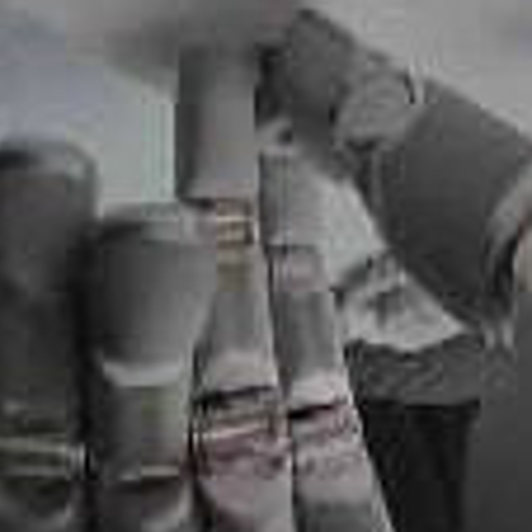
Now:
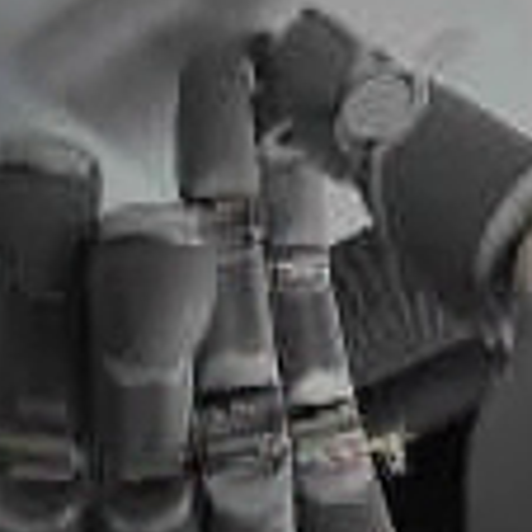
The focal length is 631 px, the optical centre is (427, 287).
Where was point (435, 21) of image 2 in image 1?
out of view
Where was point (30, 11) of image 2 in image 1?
out of view
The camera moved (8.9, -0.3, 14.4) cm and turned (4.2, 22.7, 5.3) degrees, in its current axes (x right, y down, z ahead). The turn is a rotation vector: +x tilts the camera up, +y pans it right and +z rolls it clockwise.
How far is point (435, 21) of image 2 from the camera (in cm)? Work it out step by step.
Same point in image 1: out of view, so can't triangulate
Estimated depth ≈ 14.8 cm
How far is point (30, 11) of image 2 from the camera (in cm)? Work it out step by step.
Same point in image 1: out of view, so can't triangulate
Estimated depth ≈ 9.4 cm
